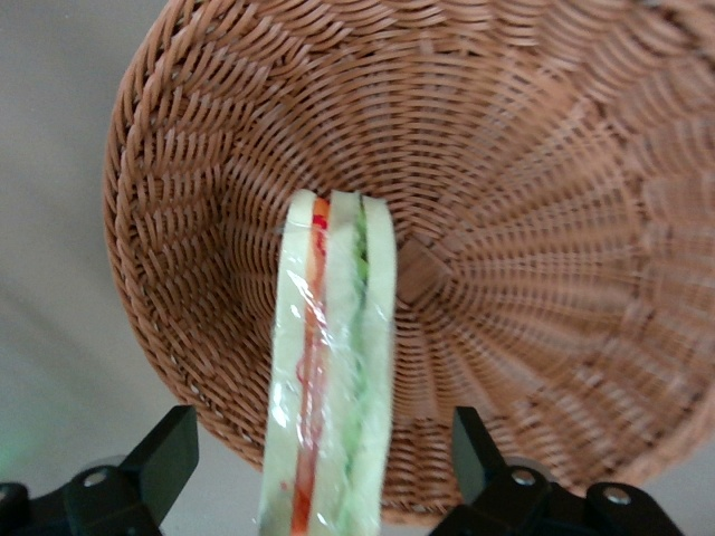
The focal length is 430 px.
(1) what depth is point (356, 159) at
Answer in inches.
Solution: Close to 8.4 in.
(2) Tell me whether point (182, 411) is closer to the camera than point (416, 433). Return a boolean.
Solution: True
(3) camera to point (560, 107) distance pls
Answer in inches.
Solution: Around 7.3 in.
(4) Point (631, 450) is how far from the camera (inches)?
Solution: It's about 8.1 in away.
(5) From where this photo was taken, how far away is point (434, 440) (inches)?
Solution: Its depth is about 10.4 in.
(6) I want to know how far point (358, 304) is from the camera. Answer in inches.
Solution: It's about 7.2 in away.
